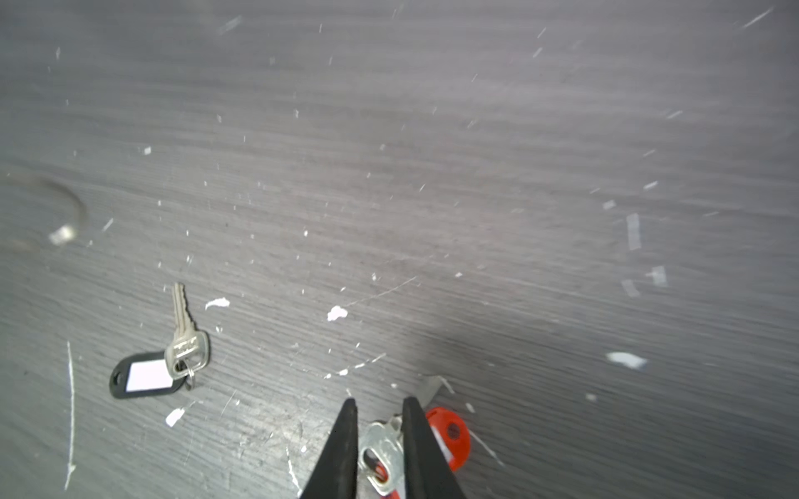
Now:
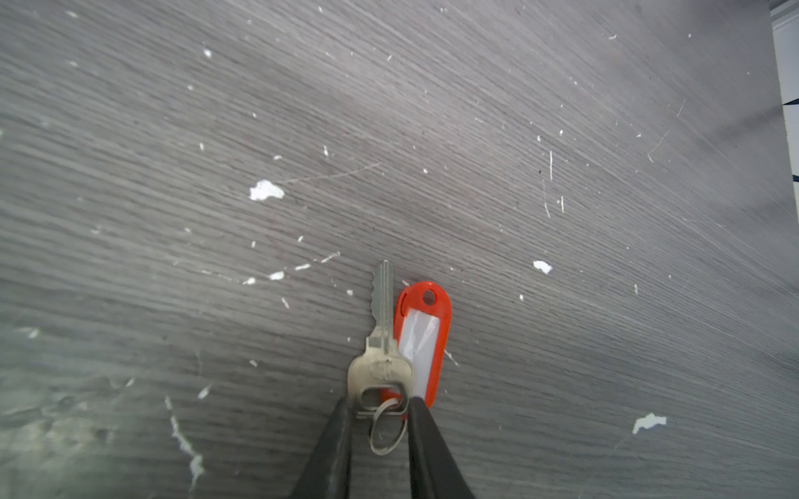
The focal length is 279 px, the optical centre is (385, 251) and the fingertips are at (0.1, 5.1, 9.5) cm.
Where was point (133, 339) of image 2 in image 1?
[273, 409]
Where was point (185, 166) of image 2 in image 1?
[295, 305]
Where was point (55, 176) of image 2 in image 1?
[245, 321]
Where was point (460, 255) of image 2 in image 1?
[500, 350]
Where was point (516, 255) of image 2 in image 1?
[578, 347]
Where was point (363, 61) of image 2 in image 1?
[400, 199]
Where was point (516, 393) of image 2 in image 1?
out of view
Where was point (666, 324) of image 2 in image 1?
out of view
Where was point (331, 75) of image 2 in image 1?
[377, 219]
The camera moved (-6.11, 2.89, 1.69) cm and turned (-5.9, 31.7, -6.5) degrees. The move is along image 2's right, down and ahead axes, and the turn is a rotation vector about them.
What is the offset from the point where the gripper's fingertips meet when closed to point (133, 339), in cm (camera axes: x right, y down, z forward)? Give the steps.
In image 1: (273, 409)
Lens distortion: small
Without the rotation = (273, 409) rotated by (5.9, -31.7, 6.5) degrees = (-3, 417)
Parallax in x = -3 - 133 = -136 px
Pixels from centre = -3 - 385 = -388 px
Depth = (focal length · move right - pixels from centre · move ahead) / parallax = (279 · (-6.11) - (-388) · 1.69) / (-136) = (-1704.69 - (-655.72)) / (-136) = -1048.97 / (-136) = 7.7 cm
Right of the camera ≈ -6.9 cm
Down from the camera ≈ 2.2 cm
Offset = (right, down, depth) - fingertips = (-6.9, 2.2, 7.7) - (0.1, 5.1, 9.5) = (-7.0, -2.9, -1.8) cm
Would the fingertips close on that exact spot? no
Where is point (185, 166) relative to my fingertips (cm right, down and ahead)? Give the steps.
In image 1: (295, 305)
Lens distortion: small
Without the rotation = (295, 305) rotated by (5.9, -31.7, 6.5) degrees = (54, 266)
Parallax in x = 54 - 185 = -131 px
Pixels from centre = 54 - 385 = -331 px
Depth = (focal length · move right - pixels from centre · move ahead) / parallax = (279 · (-6.11) - (-331) · 1.69) / (-131) = (-1704.69 - (-559.39)) / (-131) = -1145.3 / (-131) = 8.7 cm
Right of the camera ≈ -6.2 cm
Down from the camera ≈ -2.5 cm
Offset = (right, down, depth) - fingertips = (-6.2, -2.5, 8.7) - (0.1, 5.1, 9.5) = (-6.3, -7.6, -0.8) cm
Would the fingertips close on that exact spot? no
